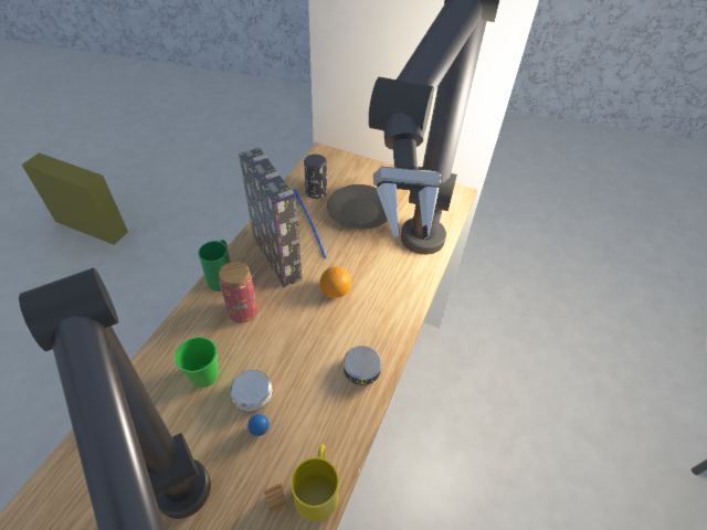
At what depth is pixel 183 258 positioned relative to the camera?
91.00 inches

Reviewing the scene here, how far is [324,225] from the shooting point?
4.561ft

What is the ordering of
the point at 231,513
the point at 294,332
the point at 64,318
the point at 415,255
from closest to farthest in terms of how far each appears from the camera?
the point at 64,318 < the point at 231,513 < the point at 294,332 < the point at 415,255

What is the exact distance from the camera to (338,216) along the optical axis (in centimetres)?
140.0

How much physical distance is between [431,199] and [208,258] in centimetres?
61.4

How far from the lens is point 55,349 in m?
0.548

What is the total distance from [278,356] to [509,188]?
2.047 meters

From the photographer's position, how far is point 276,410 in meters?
1.022

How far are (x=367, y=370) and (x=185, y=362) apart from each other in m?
0.390

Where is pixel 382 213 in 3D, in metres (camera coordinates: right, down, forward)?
(0.086, -0.150, 1.419)

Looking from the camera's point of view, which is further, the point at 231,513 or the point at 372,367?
the point at 372,367

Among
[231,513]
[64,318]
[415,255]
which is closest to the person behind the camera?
[64,318]

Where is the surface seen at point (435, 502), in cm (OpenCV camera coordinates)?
(27.8, 80.3, 163.5)

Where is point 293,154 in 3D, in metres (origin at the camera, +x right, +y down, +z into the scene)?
(-0.358, -0.660, 2.881)

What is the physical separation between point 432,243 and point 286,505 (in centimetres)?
73.3

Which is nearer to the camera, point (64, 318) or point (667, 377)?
point (64, 318)

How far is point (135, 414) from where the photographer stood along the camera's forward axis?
2.248ft

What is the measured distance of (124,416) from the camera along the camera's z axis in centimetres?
53.3

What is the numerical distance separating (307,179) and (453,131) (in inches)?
19.02

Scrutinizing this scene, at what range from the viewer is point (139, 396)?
2.239 feet

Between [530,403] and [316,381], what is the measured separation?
1156 mm

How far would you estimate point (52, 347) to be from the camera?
553 mm
